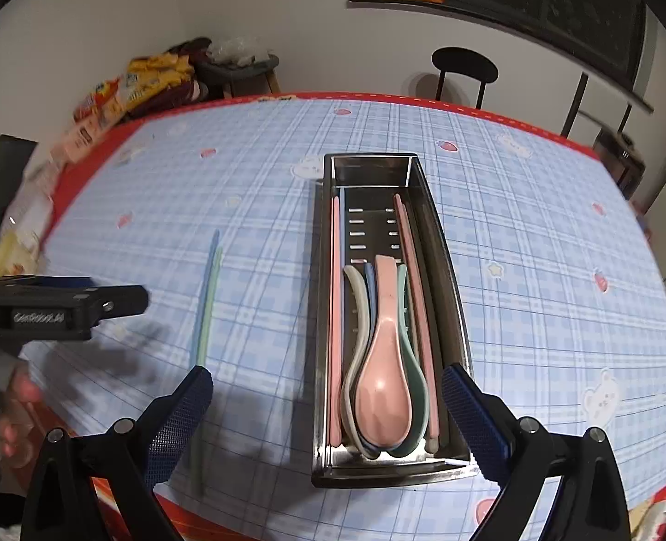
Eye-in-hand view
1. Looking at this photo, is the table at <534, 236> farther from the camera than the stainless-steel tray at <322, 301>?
Yes.
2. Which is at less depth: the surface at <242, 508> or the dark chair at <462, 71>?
surface at <242, 508>
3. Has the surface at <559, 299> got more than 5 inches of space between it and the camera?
Yes.
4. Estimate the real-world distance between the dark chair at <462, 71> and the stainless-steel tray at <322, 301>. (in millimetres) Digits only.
1056
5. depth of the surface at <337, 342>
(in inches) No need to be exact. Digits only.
7
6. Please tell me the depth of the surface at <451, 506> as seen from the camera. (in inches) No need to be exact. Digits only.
5
